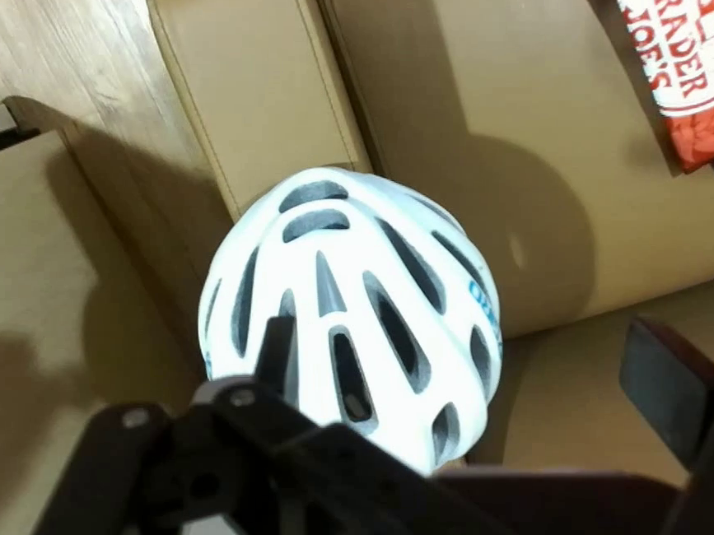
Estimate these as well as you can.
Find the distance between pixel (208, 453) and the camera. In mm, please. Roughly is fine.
about 111 mm

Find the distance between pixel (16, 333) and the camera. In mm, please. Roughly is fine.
about 807 mm

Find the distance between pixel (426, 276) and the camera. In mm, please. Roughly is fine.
about 369 mm

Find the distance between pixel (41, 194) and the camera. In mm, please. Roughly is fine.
about 980 mm

